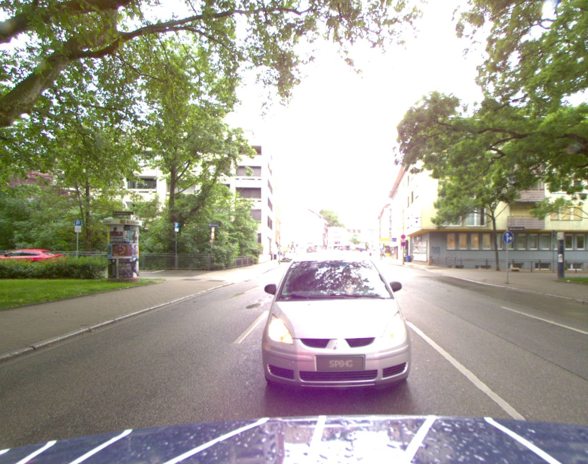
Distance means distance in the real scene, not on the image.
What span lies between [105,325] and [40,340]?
51.4 inches

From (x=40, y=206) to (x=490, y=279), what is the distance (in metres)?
32.0

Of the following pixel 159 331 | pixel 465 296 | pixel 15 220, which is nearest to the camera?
pixel 159 331

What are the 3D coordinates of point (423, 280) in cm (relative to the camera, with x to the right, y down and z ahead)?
(757, 281, 1797)

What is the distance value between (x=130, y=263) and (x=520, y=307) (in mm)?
15112

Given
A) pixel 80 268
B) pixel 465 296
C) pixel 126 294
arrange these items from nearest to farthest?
pixel 465 296 < pixel 126 294 < pixel 80 268

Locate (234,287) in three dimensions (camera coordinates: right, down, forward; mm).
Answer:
(-2711, 2684, 15474)

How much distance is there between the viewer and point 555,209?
26779 mm

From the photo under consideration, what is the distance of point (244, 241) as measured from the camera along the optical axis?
3354cm

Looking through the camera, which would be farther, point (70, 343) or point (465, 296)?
point (465, 296)

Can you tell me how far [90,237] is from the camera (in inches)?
1117

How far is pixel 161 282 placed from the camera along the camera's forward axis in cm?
1666

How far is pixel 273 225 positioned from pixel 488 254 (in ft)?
129

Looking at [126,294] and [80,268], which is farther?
[80,268]

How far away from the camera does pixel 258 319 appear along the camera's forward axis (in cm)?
810

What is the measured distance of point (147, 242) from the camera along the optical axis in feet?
84.8

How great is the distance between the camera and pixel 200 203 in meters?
25.7

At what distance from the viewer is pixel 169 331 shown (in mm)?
7247

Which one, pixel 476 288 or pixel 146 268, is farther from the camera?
pixel 146 268

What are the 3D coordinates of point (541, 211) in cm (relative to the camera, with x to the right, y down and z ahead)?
(2128, -177, 2606)

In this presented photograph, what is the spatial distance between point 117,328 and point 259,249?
32.4 metres

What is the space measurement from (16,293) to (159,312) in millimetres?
4900

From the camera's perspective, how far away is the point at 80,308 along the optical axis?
379 inches
